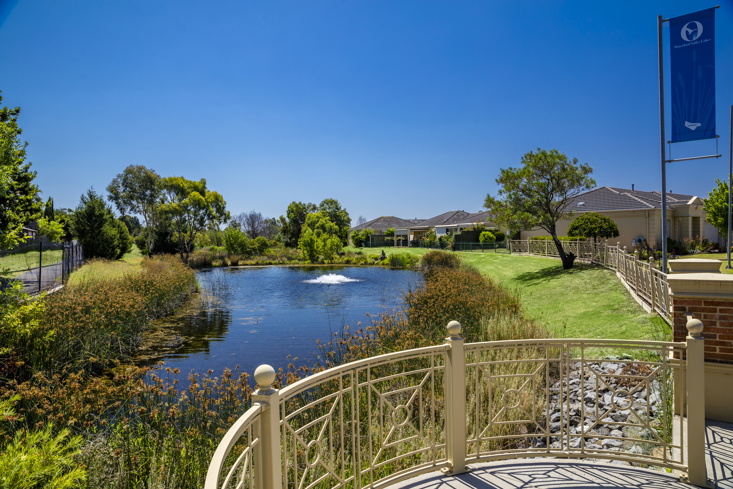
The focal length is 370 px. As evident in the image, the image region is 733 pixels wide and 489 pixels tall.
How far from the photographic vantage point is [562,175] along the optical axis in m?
18.1

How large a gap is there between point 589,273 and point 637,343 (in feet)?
45.3

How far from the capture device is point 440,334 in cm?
819

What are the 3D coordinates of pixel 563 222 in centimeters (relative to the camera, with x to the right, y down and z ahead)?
(1425, -162, 2678)

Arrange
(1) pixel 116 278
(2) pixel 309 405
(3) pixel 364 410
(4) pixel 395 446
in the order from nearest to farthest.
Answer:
(2) pixel 309 405 < (4) pixel 395 446 < (3) pixel 364 410 < (1) pixel 116 278

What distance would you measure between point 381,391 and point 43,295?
20.2 ft

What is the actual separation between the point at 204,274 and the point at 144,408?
85.4ft

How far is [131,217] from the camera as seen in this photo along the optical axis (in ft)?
189

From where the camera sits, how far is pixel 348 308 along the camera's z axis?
15070 millimetres

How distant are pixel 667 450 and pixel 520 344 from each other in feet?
6.80

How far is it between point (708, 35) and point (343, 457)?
35.9 feet

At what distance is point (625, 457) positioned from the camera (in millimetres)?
3240

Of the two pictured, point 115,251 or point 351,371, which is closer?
point 351,371

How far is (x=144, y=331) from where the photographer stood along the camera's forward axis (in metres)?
11.3

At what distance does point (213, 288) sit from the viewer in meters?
20.3

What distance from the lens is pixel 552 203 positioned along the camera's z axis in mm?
18875

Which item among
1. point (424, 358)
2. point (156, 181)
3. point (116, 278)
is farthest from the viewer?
point (156, 181)

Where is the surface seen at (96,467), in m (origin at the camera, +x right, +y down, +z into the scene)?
(-2.35, 1.94, 3.23)

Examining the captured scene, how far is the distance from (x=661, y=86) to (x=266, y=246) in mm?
39415

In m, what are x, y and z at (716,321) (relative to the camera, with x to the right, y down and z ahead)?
(3.63, 0.80, 3.85)

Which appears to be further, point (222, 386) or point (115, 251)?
point (115, 251)

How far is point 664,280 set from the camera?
8133mm

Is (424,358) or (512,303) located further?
(512,303)
